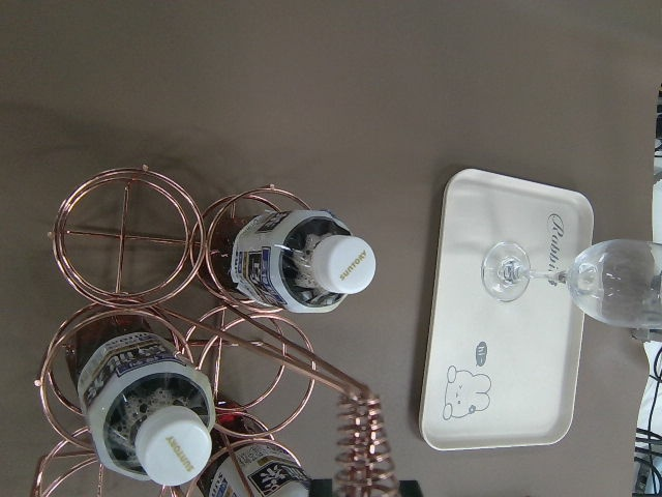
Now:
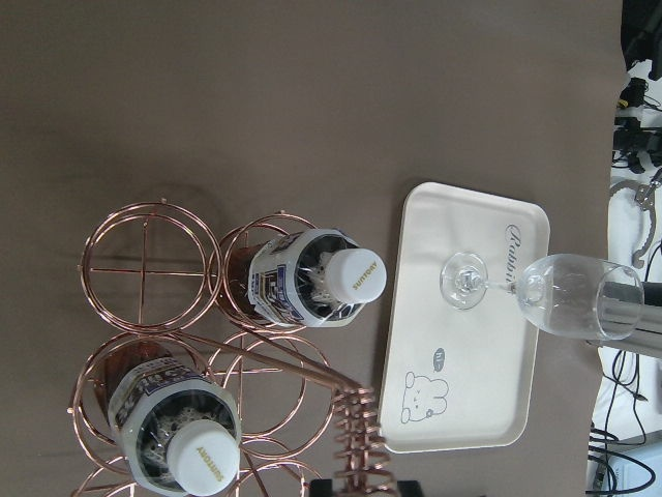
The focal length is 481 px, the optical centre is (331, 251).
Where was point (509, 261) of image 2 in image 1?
[552, 251]
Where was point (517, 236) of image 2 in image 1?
[560, 226]
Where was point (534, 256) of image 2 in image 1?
[577, 246]
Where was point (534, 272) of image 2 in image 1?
[584, 260]
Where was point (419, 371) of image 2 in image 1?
[461, 365]
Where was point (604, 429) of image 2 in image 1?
[647, 428]
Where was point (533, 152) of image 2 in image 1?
[575, 139]
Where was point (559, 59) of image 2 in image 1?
[600, 43]
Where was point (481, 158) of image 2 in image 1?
[522, 145]
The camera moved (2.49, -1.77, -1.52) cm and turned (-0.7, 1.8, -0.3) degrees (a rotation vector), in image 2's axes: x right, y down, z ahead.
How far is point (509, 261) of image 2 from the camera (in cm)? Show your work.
Same point in image 1: (552, 251)
Lens distortion: small
With the camera's turn undone = (552, 251) rotated by (0.7, -1.8, 0.3) degrees = (534, 246)
Disparity in x = 534 - 509 = 25 px
Pixels from centre = 534 - 331 = 203 px
Depth = (focal length * move right - pixels from centre * move ahead) / disparity = (481 * 2.49 - 203 * (-1.52)) / 25 = (1197.69 - (-308.56)) / 25 = 1506.25 / 25 = 60.2 cm
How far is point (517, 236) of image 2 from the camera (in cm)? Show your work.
Same point in image 1: (560, 226)
Lens distortion: small
With the camera's turn undone = (560, 226) rotated by (0.7, -1.8, 0.3) degrees = (542, 222)
Disparity in x = 542 - 517 = 25 px
Pixels from centre = 542 - 331 = 211 px
Depth = (focal length * move right - pixels from centre * move ahead) / disparity = (481 * 2.49 - 211 * (-1.52)) / 25 = (1197.69 - (-320.72)) / 25 = 1518.41 / 25 = 60.7 cm
